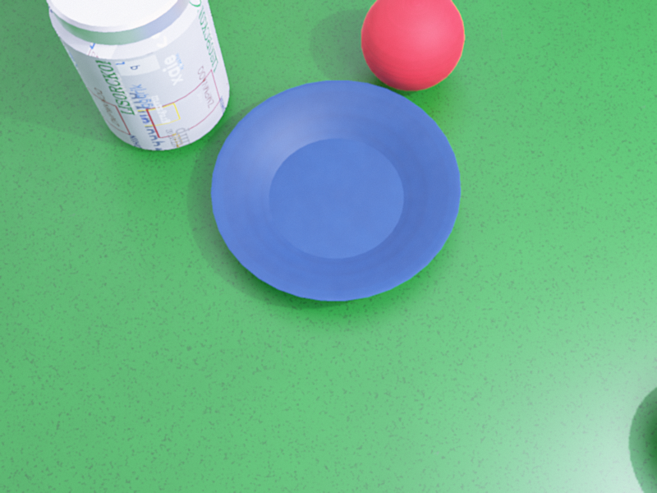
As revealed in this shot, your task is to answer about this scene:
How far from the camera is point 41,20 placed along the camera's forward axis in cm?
55.0

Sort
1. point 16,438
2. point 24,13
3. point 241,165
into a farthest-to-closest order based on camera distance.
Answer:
point 24,13 → point 241,165 → point 16,438

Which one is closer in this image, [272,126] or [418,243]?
[418,243]

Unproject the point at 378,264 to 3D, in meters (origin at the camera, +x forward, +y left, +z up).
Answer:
(0.452, -0.030, -0.011)

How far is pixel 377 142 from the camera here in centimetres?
49.2

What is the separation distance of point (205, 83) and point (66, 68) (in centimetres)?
13.2

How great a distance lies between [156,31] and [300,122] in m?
0.12

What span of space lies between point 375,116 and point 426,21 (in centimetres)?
6.8

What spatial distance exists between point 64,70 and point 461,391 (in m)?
0.35

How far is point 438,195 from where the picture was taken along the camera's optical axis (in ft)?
1.53

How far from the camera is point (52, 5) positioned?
400mm

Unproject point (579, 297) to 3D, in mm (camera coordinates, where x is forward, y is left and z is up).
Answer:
(452, -150, -30)

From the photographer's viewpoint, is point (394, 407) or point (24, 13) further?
point (24, 13)

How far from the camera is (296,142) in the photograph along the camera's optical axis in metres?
0.49

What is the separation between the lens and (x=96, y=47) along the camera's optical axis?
0.41 meters

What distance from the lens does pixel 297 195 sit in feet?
1.58

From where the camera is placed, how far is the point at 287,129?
0.49m
